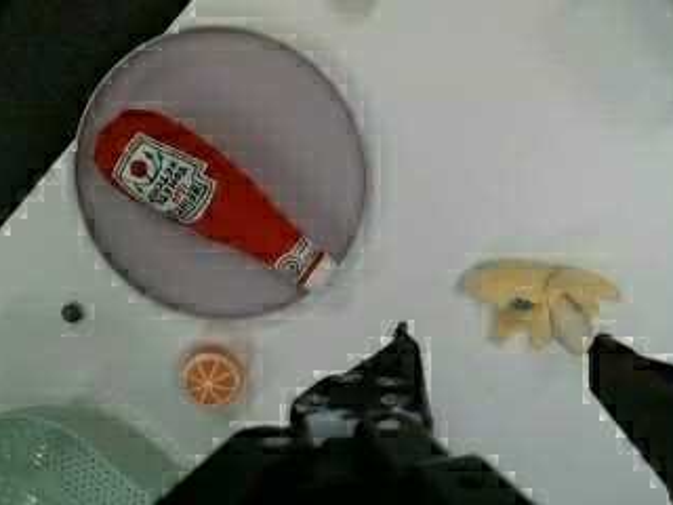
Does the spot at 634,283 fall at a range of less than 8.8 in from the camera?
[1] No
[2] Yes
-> [1]
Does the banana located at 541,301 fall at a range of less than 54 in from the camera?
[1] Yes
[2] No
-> [1]
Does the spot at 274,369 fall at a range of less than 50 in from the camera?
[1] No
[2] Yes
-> [2]
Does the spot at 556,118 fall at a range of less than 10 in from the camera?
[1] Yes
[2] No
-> [2]
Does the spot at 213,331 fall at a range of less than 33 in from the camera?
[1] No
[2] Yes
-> [2]
